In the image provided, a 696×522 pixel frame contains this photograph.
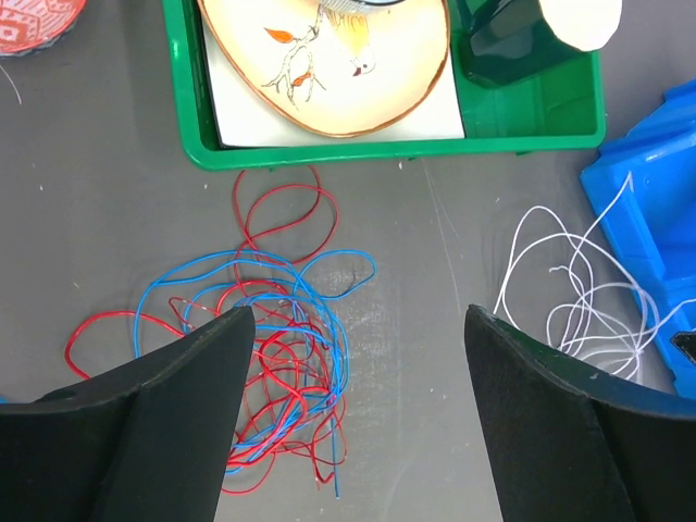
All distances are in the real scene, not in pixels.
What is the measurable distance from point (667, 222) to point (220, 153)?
53.7 centimetres

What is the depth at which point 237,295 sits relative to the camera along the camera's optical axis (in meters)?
0.331

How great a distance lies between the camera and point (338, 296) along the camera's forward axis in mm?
364

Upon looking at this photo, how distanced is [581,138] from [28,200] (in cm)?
44.1

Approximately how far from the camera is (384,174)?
37.7 centimetres

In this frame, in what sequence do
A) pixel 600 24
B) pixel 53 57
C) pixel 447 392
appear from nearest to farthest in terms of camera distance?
pixel 53 57 → pixel 600 24 → pixel 447 392

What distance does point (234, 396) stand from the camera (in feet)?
0.414

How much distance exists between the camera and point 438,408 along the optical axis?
1.326 ft

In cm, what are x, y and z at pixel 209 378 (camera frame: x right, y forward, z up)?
(-3.6, 10.6, -2.9)

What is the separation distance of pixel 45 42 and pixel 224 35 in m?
0.105

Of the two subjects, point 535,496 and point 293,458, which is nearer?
point 535,496

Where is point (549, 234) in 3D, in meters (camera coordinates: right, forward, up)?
(0.209, 0.451, 0.029)

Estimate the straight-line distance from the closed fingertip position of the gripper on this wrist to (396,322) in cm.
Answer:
24.1

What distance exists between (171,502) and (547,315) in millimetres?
441

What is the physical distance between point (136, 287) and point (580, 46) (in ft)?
1.203

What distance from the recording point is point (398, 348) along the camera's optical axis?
1.267ft

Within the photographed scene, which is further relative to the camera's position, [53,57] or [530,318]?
[530,318]

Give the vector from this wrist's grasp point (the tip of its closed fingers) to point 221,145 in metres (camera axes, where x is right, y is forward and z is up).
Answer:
(-0.095, 0.151, 0.102)

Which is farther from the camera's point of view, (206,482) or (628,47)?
(628,47)

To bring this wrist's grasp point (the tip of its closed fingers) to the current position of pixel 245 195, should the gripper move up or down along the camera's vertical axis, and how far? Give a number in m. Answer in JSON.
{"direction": "up", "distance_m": 0.071}

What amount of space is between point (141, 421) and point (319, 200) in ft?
0.959

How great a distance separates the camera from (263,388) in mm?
340

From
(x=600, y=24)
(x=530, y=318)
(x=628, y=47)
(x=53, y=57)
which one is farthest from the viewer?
(x=628, y=47)

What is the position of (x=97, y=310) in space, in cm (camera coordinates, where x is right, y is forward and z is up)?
(-18.0, 29.6, -3.4)

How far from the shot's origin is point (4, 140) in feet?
0.898

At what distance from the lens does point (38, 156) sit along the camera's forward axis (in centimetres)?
28.1

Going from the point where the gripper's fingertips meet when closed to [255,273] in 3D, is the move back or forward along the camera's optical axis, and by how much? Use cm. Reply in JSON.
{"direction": "forward", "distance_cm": 18.6}
